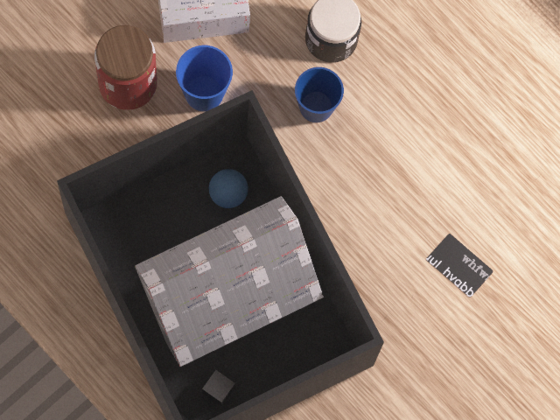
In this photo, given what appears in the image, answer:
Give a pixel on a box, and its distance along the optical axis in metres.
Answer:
[230,281], 2.661 metres

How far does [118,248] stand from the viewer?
288.9 cm

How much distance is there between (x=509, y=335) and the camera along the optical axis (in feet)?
9.451

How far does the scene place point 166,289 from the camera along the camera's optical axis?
8.615ft

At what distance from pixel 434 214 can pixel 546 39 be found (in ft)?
1.070

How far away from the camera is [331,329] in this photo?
2.870 meters

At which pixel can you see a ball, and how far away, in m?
(228, 188), 2.862 m

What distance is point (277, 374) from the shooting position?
9.349ft

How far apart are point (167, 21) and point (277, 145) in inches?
11.22

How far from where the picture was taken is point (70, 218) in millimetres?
2834

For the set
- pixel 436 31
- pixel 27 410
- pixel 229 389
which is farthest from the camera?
pixel 27 410

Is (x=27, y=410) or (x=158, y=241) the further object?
(x=27, y=410)

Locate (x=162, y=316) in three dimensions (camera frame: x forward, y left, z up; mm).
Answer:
(2648, 156, -141)

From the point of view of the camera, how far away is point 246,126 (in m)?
2.901

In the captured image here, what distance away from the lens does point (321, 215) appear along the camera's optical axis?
291.7 cm

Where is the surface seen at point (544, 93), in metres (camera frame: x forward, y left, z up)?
(2.981, -0.396, 0.175)

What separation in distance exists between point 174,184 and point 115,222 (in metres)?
0.104

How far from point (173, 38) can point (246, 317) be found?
49.0 centimetres
